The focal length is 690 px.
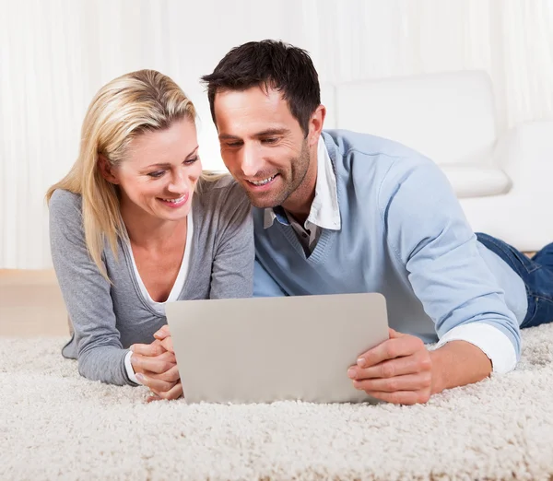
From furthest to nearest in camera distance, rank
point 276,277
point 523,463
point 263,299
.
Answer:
point 276,277 → point 263,299 → point 523,463

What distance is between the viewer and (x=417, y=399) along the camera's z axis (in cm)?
109

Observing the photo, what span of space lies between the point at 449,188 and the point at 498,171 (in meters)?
1.47

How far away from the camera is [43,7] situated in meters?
4.35

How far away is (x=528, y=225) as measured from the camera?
2793 millimetres

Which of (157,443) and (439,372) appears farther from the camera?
(439,372)

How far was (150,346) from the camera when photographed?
4.30 feet

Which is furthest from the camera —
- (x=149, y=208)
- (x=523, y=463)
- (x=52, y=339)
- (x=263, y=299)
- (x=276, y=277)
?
(x=52, y=339)

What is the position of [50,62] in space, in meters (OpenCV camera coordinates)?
(-1.43, -1.12, 4.38)

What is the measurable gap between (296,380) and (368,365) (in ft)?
0.43

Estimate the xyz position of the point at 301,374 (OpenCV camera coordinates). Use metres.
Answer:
(0.04, 0.22, 1.12)

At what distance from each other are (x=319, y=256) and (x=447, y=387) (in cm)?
54

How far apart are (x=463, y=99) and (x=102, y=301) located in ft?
7.47

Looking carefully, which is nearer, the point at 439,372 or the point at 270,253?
the point at 439,372

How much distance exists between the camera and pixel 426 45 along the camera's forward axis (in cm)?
416

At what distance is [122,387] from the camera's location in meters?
1.41

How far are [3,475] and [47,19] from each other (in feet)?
13.1

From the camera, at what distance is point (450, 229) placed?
4.58ft

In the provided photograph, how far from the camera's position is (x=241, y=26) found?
14.0 ft

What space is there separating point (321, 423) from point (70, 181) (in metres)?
0.91

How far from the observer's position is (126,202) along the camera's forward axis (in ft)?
5.36

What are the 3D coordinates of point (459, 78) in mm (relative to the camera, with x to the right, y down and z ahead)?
(877, -775, 3328)

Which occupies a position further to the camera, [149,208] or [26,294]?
[26,294]
